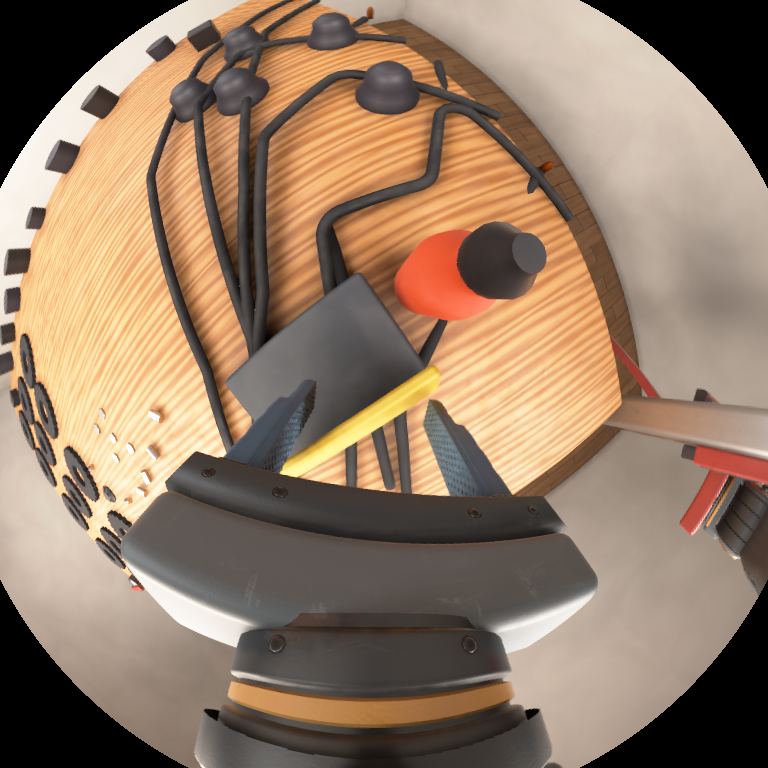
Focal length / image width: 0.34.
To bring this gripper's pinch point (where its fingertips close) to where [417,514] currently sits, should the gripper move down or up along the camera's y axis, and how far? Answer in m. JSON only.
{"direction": "down", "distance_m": 0.021}

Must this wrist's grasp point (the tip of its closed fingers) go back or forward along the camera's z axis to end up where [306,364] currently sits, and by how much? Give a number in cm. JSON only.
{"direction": "forward", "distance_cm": 5.5}

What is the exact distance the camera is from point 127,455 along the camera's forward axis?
334 mm

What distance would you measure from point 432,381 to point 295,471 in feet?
0.40

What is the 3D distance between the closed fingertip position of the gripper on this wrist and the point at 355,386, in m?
0.07

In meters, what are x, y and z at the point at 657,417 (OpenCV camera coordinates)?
(0.494, 0.060, 0.278)

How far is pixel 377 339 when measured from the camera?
258 mm

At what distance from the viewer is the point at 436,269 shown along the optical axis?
13.6cm

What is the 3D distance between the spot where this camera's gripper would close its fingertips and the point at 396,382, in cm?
7.1

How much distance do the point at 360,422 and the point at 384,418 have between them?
0.159 feet

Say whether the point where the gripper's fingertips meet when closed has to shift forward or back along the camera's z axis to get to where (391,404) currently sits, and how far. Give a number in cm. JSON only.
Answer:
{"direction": "back", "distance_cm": 6.7}

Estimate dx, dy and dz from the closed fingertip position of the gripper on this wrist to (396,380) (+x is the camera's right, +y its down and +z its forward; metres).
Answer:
(0.023, -0.020, 0.064)

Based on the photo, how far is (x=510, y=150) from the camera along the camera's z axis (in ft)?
0.70

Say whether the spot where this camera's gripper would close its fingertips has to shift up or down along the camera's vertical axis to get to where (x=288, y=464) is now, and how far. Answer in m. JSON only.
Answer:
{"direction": "down", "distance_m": 0.035}

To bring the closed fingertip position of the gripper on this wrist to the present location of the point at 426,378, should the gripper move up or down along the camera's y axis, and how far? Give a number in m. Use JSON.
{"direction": "up", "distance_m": 0.019}

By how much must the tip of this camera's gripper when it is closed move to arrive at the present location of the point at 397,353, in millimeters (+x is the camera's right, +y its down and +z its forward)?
(24, -47, 55)

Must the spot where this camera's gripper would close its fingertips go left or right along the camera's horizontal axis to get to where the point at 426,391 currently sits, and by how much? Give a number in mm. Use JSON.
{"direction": "right", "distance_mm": 41}

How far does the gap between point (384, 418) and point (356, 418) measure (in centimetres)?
4.9

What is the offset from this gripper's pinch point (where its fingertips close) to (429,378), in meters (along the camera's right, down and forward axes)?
(0.035, -0.019, -0.070)

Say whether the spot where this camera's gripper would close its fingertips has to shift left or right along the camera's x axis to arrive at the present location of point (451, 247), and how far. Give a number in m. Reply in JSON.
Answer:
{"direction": "right", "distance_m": 0.048}
